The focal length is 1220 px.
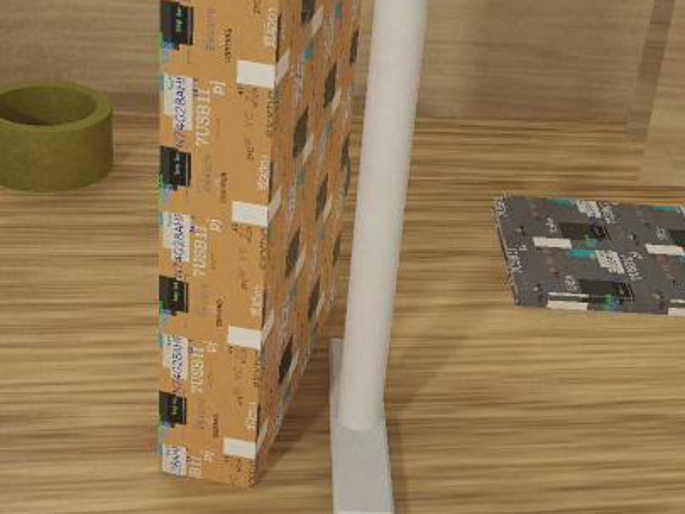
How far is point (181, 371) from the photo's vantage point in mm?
609

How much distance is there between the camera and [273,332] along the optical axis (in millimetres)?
617

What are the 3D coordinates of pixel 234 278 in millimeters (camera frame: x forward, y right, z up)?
(577, -51, -10)

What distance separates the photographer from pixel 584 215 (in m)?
0.92

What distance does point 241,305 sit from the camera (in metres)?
0.58

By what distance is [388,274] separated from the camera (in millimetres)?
620

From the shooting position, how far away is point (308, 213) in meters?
0.66

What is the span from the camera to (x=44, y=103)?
37.92 inches

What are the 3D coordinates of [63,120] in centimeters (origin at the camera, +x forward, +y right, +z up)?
(97.1, -21.8, 10.7)

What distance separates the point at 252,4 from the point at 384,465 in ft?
0.85

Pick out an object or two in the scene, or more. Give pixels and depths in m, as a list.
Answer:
- book (646, 261): 0.861 m
- box (252, 134): 0.539 m

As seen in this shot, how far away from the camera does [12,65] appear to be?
1.11m
